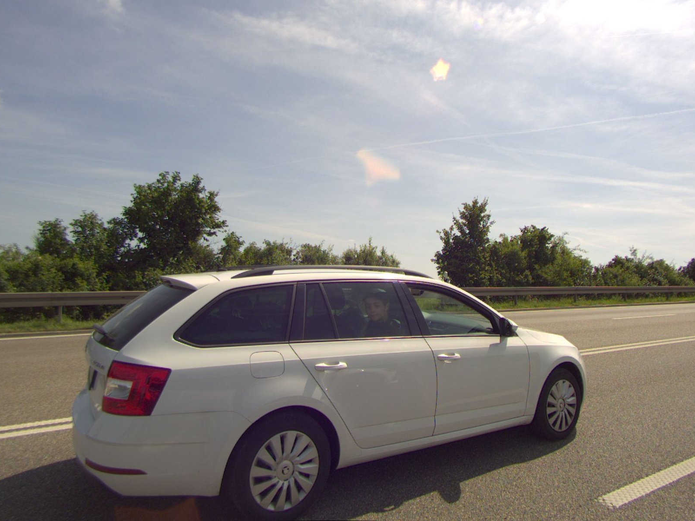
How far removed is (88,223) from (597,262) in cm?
2621

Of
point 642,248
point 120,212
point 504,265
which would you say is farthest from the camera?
point 642,248

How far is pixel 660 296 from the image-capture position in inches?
910

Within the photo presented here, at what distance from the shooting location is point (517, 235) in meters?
23.6

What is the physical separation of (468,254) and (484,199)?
116 inches

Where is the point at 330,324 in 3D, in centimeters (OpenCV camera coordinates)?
(-16, 58, 405)

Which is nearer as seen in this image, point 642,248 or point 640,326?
point 640,326

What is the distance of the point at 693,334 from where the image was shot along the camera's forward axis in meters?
10.1

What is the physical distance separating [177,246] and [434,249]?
11.7 meters

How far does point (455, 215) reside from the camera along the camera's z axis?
22.2 meters

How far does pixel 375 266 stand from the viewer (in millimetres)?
18087

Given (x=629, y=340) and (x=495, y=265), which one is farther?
(x=495, y=265)

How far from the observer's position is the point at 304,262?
628 inches

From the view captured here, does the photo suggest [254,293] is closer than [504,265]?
Yes

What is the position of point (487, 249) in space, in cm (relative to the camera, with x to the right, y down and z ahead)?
(676, -51, 2104)

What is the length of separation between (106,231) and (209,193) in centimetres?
357

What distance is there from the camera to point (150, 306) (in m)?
2.30

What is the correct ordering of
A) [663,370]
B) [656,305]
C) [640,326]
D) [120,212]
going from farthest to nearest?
[656,305], [120,212], [640,326], [663,370]

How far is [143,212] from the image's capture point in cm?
1385

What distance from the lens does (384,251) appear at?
18790mm

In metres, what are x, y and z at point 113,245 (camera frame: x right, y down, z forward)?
(-7.67, -0.47, 13.75)

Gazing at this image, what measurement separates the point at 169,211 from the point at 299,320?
12333 mm

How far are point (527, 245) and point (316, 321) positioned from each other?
70.6ft
